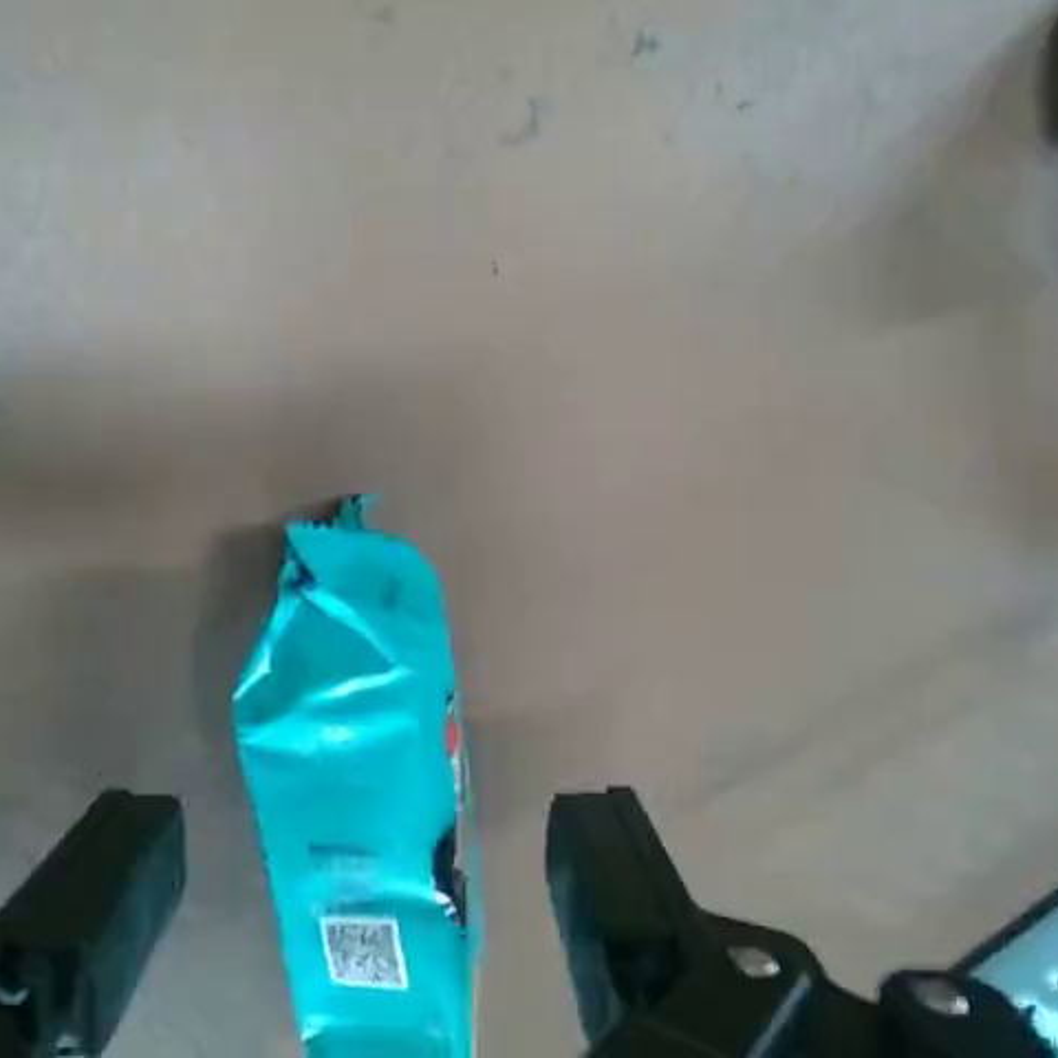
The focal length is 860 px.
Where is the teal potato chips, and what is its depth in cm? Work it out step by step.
Location: (358, 752)
Edges: (247, 788), (459, 773)
Span in pixels = sqrt((459 - 247)**2 + (788 - 773)**2) = 213 px
Real span ~ 3.8 cm
Distance = focal length * real span / span in pixels = 860 * 3.8 / 213 = 15.3 cm
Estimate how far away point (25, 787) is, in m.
0.169
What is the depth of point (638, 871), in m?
0.110
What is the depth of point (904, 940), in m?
0.301
